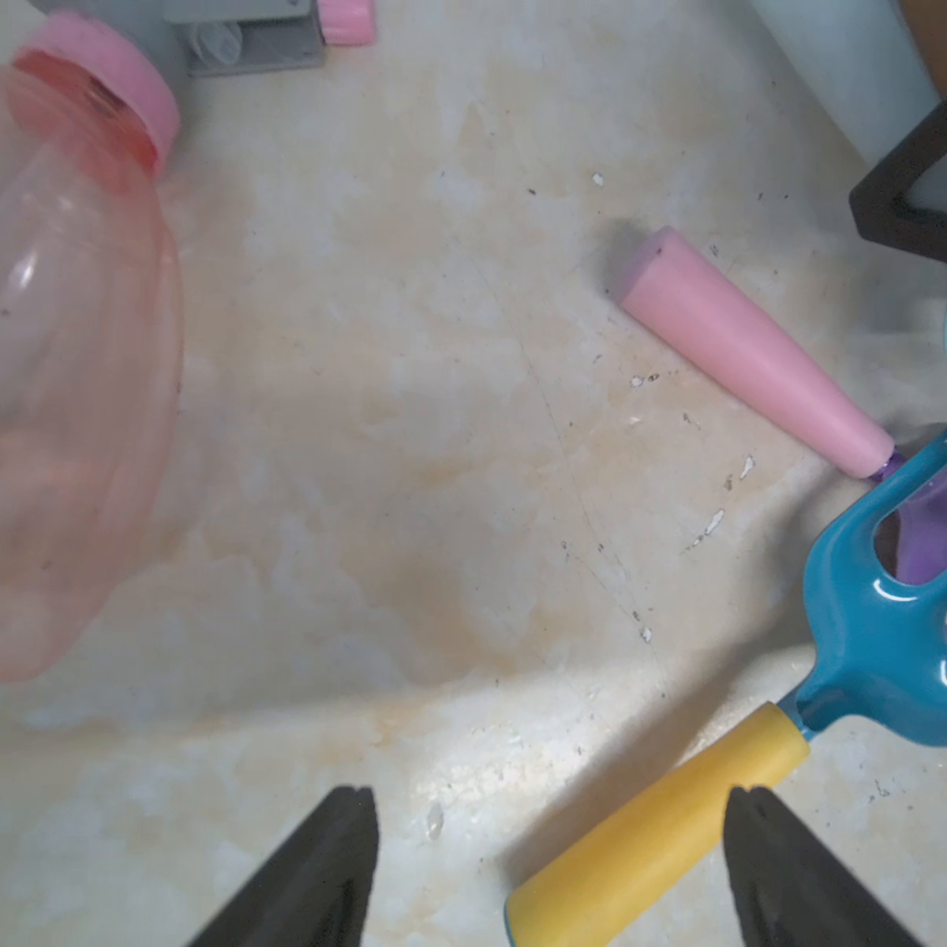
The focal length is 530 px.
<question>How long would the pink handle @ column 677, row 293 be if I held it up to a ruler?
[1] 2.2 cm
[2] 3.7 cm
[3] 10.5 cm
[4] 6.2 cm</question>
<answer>3</answer>
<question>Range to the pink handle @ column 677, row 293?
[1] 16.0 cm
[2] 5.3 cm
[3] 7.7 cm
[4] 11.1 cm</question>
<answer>1</answer>
